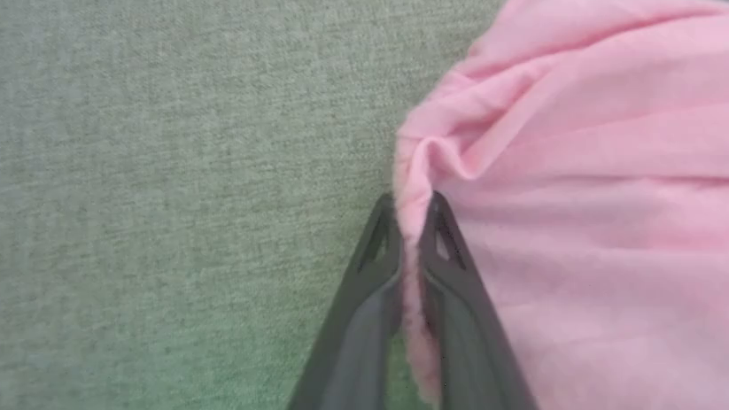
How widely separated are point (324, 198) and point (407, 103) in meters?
0.031

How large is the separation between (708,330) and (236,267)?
107 mm

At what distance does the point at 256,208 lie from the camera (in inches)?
4.08

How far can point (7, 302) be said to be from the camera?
10.5 centimetres

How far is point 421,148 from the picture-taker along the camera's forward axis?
3.85 inches

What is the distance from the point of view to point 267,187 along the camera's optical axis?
104mm

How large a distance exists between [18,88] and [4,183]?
26 mm

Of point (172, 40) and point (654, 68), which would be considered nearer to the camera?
point (654, 68)

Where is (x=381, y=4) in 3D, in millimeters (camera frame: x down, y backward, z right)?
(-54, -112, 4)

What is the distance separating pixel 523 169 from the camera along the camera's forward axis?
9.8 cm

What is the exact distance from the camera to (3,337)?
0.104m

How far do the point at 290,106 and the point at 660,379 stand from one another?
104 mm

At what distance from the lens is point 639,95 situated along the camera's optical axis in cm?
9.5

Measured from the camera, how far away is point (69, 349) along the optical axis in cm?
10.2

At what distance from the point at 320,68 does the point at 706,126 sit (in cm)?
9.4

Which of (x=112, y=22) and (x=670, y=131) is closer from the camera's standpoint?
(x=670, y=131)

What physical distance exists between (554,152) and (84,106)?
0.388 ft

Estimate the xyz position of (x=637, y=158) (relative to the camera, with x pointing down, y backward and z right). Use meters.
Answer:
(-0.011, -0.095, 0.063)

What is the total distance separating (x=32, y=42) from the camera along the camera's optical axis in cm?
11.9

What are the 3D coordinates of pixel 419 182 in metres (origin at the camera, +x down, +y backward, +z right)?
(-0.005, -0.096, 0.012)

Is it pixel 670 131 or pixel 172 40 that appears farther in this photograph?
pixel 172 40
